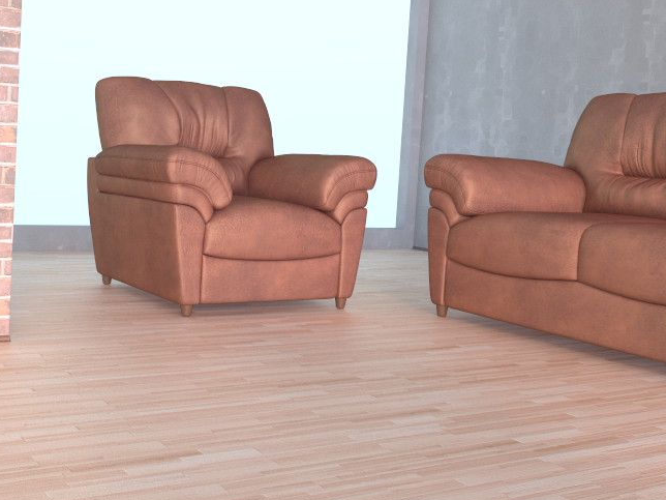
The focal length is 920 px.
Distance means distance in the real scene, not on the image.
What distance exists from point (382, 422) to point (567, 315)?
122cm

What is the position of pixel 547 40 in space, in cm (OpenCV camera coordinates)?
(127, -124, 552)

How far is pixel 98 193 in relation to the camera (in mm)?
3838

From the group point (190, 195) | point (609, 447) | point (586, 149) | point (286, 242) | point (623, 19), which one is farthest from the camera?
point (623, 19)

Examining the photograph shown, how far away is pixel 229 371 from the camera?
259 centimetres

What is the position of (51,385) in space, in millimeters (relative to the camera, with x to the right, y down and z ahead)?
(-715, 344, 2295)

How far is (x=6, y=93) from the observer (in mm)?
2653

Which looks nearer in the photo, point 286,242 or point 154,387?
point 154,387

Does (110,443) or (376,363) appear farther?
(376,363)

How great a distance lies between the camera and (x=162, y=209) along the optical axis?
3326 millimetres

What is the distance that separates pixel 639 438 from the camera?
7.34 feet

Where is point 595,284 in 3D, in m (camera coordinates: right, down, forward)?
(0.85, 0.11, 3.09)

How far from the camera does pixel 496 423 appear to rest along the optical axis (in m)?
2.26

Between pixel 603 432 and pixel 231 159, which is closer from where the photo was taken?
pixel 603 432

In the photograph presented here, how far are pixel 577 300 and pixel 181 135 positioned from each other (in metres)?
1.78

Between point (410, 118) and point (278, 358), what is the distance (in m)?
3.90

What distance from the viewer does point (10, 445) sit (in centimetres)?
183

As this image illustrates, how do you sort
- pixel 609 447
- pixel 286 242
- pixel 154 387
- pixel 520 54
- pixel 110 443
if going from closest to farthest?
pixel 110 443 < pixel 609 447 < pixel 154 387 < pixel 286 242 < pixel 520 54

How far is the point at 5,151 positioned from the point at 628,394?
6.34 ft

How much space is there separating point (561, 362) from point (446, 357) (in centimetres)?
37

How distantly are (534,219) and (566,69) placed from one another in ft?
7.77

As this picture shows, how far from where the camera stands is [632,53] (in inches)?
199

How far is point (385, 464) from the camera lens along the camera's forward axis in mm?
1904
